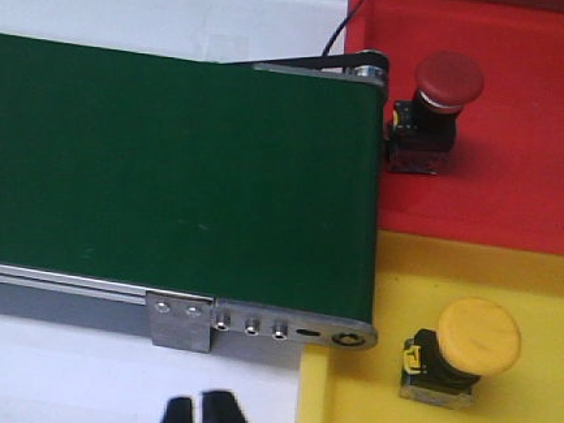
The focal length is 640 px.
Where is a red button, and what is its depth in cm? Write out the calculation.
Location: (450, 77)
Opposite edges: (416, 78), (482, 78)
Apparent size = 482 − 416 = 66 px
True size ≈ 3.6 cm
Depth = focal length × true size / apparent size = 640 × 3.6 / 66 = 34.9 cm
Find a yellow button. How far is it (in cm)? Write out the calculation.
Location: (478, 336)
Opposite edges: (438, 337), (520, 337)
Apparent size = 520 − 438 = 82 px
True size ≈ 3.6 cm
Depth = focal length × true size / apparent size = 640 × 3.6 / 82 = 28.1 cm
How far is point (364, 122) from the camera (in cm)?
35.9
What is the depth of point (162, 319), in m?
0.335
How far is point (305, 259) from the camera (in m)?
0.321
